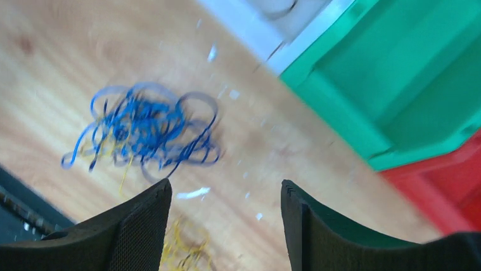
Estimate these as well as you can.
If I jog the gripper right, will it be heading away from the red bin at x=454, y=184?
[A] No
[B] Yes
A
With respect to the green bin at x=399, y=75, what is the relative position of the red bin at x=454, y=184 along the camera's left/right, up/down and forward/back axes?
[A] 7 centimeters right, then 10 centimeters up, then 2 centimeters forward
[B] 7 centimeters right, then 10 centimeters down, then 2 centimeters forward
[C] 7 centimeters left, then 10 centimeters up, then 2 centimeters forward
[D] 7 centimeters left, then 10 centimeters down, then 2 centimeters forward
B
